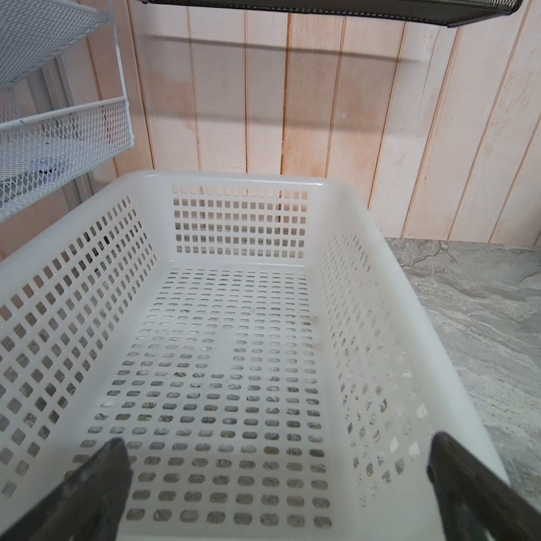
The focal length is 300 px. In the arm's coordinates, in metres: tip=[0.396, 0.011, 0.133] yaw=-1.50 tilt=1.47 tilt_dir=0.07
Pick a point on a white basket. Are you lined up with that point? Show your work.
White basket: pixel (207, 322)
Going straight down, the gripper lands: below the picture
Gap right in the picture ≈ -0.065 m
Gap up in the picture ≈ 0.184 m
Picture right, in the arm's axes = (cos(yaw), sin(yaw)) = (cos(-1.50), sin(-1.50)) = (0.071, -0.997)
Picture up, in the arm's axes = (-sin(yaw), cos(yaw)) = (0.997, 0.071)
Move = gap right × picture right + gap up × picture up = -0.065 × (0.071, -0.997) + 0.184 × (0.997, 0.071) = (0.179, 0.078) m
New position = tip + move = (0.396, 0.011) + (0.179, 0.078) = (0.575, 0.089) m
Distance to move = √(0.179² + 0.078²) = 0.195 m
Lined up (within 0.02 m)? 0.195 ≥ 0.02, so no
